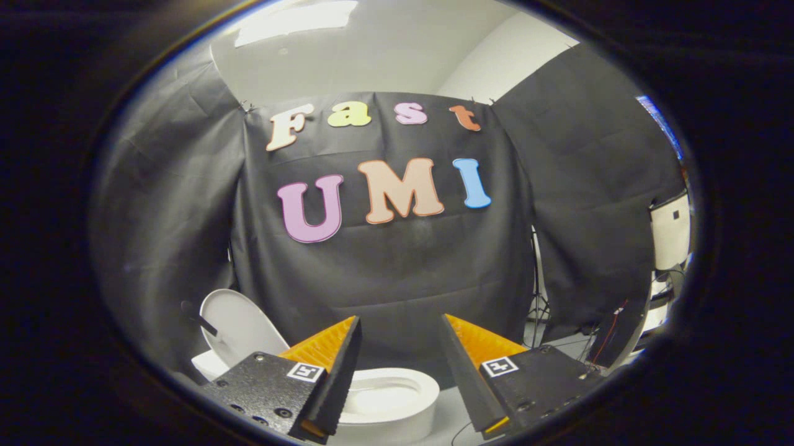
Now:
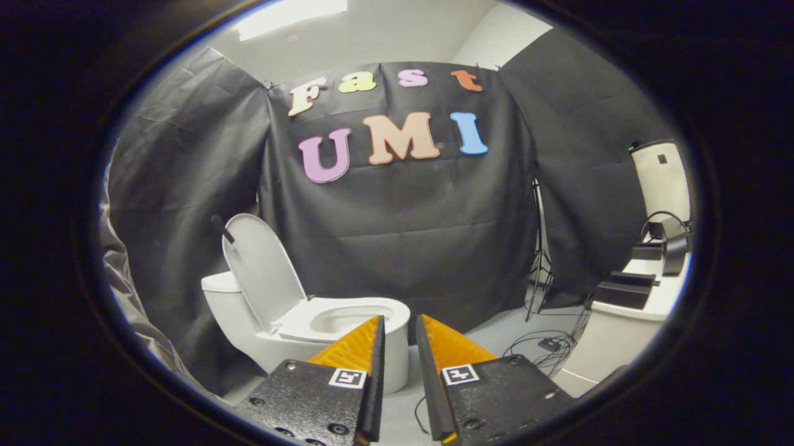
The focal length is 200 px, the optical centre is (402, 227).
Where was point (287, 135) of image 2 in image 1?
[264, 176]
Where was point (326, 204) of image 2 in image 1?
[314, 268]
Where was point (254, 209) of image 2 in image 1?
[227, 270]
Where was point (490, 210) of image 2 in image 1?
[496, 268]
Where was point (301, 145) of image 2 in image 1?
[281, 191]
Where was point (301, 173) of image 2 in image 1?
[280, 227]
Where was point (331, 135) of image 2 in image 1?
[319, 182]
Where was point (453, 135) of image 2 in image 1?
[457, 187]
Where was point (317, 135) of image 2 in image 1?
[301, 181]
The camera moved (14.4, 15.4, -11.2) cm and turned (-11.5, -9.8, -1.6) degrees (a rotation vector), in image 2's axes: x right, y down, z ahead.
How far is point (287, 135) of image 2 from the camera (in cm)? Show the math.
In image 1: (264, 176)
Lens distortion: too large to triangulate
Estimated depth ≈ 85.5 cm
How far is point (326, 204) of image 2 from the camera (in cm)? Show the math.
In image 1: (314, 268)
Lens distortion: too large to triangulate
Estimated depth ≈ 87.0 cm
